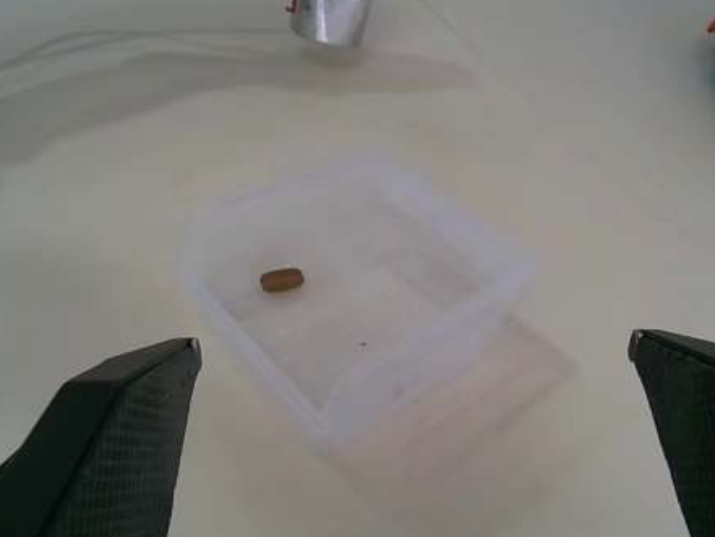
The depth gap between the surface at 326,513 and the farther surface at 625,200 is 16 cm.
In the real scene, the small brown pellet located at 284,278 and the surface at 115,122 are separated by 16 cm, point to point.
Looking at the surface at 704,349 and the small brown pellet located at 284,278, the one further back is the small brown pellet located at 284,278.
As far as I can tell, the surface at 616,201 is 37 cm from the camera.
Between the surface at 391,375 and the surface at 115,122, the object deeper in the scene is the surface at 115,122.
The surface at 278,195 appears at a camera distance of 33 cm.
Going straight from the surface at 625,200 to the surface at 278,195 covers 20 cm.
